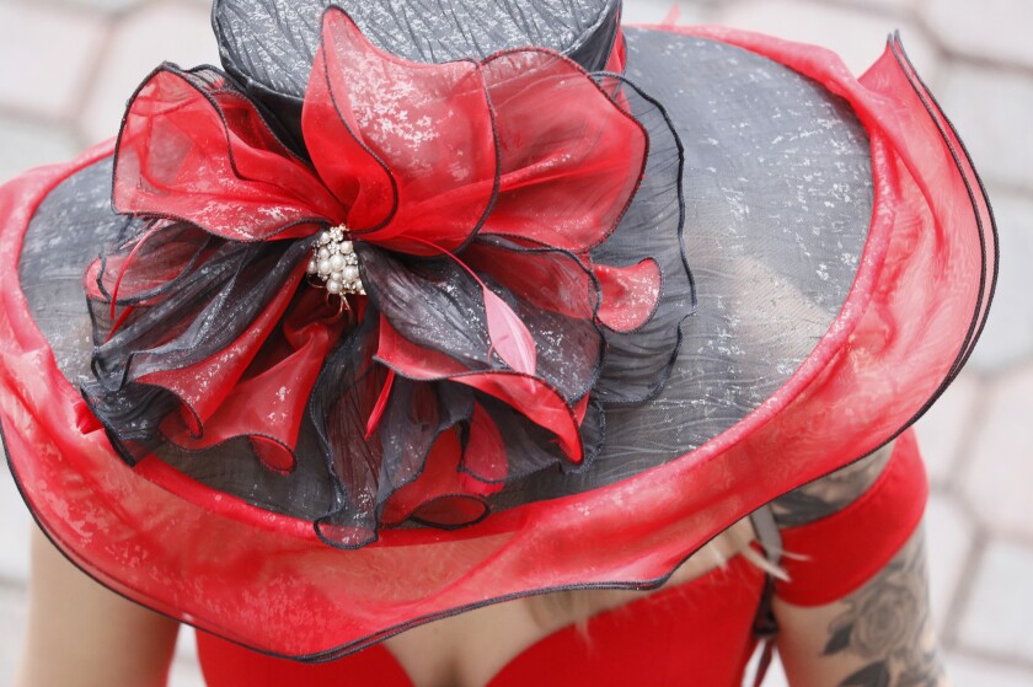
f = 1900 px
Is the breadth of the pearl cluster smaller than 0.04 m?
yes

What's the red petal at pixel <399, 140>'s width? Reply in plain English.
0.077 m or so.

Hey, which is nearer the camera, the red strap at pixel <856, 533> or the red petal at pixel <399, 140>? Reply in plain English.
The red petal is the nearer one.

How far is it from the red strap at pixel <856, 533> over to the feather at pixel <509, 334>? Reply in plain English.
Close to 0.280 m.

